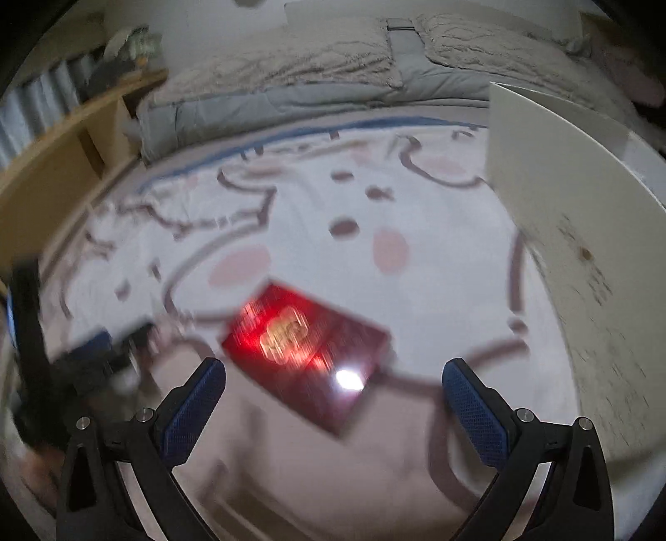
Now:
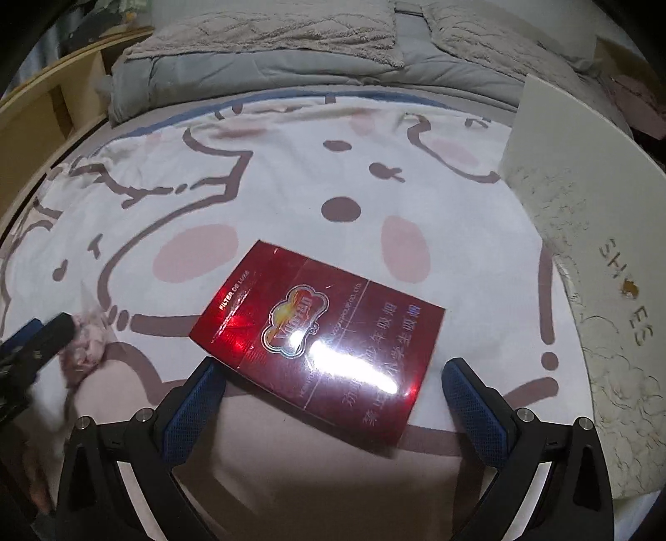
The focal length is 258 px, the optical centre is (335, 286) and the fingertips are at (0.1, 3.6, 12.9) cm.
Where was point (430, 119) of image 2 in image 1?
[420, 139]
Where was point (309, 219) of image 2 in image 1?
[320, 239]
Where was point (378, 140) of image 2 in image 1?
[373, 167]
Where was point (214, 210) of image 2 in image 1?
[251, 237]
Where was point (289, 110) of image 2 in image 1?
[301, 148]
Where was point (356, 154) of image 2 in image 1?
[355, 181]
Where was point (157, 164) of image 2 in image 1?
[199, 202]
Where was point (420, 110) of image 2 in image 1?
[411, 131]
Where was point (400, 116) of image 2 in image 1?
[393, 141]
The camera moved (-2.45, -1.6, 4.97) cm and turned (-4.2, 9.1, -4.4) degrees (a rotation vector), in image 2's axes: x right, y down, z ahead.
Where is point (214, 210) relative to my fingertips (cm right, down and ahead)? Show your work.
In image 1: (251, 237)
Lens distortion: too large to triangulate
Estimated depth ≈ 16.0 cm
Right of the camera ≈ -8.4 cm
Down from the camera ≈ -5.3 cm
Offset = (right, down, depth) − fingertips = (-8.4, -5.3, 16.0) − (0.1, 3.6, 12.9) = (-8.5, -8.9, 3.1) cm
Between the fingers? no
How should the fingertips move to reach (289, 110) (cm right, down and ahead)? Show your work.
In image 1: (301, 148)
Lens distortion: too large to triangulate
Estimated depth ≈ 22.2 cm
Right of the camera ≈ -4.8 cm
Down from the camera ≈ -18.6 cm
Offset = (right, down, depth) − fingertips = (-4.8, -18.6, 22.2) − (0.1, 3.6, 12.9) = (-4.9, -22.2, 9.3) cm
Between the fingers? no
